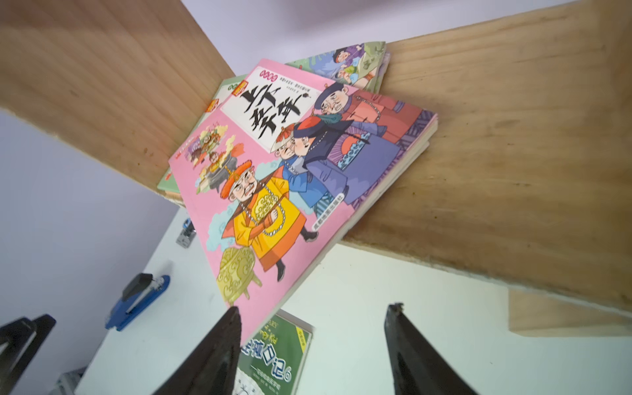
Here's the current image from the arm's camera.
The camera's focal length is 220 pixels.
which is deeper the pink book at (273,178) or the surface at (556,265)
The farther one is the pink book at (273,178).
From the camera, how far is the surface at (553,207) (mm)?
It's roughly 109 mm from the lens.
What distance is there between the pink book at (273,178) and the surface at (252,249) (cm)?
Somewhere around 5.1 cm.
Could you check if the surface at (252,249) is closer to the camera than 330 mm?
yes
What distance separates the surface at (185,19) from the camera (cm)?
The surface at (185,19) sits about 27.4 cm away.
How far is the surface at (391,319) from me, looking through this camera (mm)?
The depth is 88 mm.
